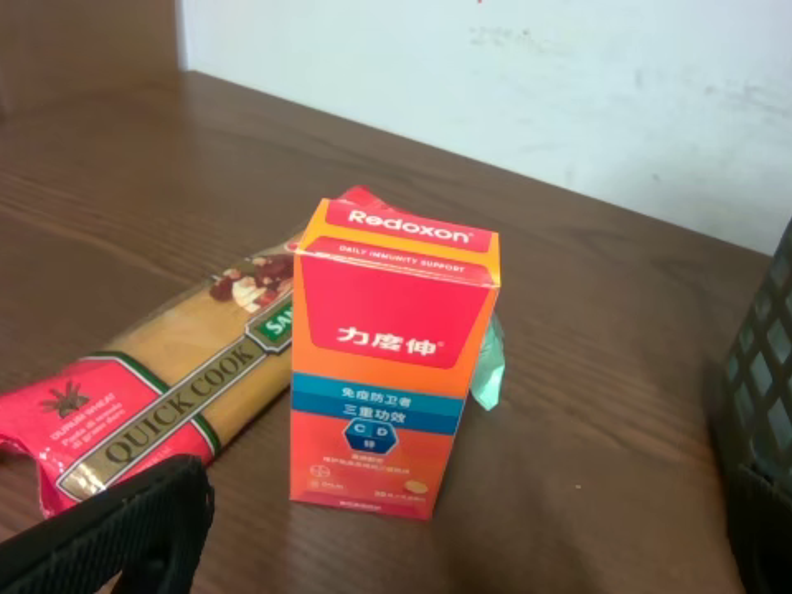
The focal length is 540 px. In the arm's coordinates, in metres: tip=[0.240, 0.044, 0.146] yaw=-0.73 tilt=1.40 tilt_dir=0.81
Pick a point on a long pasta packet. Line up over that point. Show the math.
Long pasta packet: at (154, 405)
Spot straight below the gripper: below the picture
Error right in the picture ≈ -0.120 m
Error up in the picture ≈ 0.110 m
Picture right, in the arm's axes = (cos(yaw), sin(yaw)) = (cos(-0.73), sin(-0.73)) = (0.745, -0.667)
Picture up, in the arm's axes = (-sin(yaw), cos(yaw)) = (0.667, 0.745)
Move = error right × picture right + error up × picture up = -0.120 × (0.745, -0.667) + 0.110 × (0.667, 0.745) = (-0.016, 0.162) m
Goal = tip + move = (0.240, 0.044) + (-0.016, 0.162) = (0.224, 0.206) m
Distance to move = √((-0.016)² + 0.162²) = 0.163 m
Lined up before moving (within 0.02 m)? 0.163 ≥ 0.02, so no
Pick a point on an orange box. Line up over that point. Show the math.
Orange box: at (386, 357)
Spot straight below the gripper: below the picture
Error right in the picture ≈ -0.018 m
Error up in the picture ≈ 0.088 m
Picture right, in the arm's axes = (cos(yaw), sin(yaw)) = (cos(-0.73), sin(-0.73)) = (0.745, -0.667)
Picture up, in the arm's axes = (-sin(yaw), cos(yaw)) = (0.667, 0.745)
Move = error right × picture right + error up × picture up = -0.018 × (0.745, -0.667) + 0.088 × (0.667, 0.745) = (0.045, 0.078) m
Goal = tip + move = (0.240, 0.044) + (0.045, 0.078) = (0.285, 0.122) m
Distance to move = √(0.045² + 0.078²) = 0.090 m
Lined up before moving (within 0.02 m)? 0.090 ≥ 0.02, so no
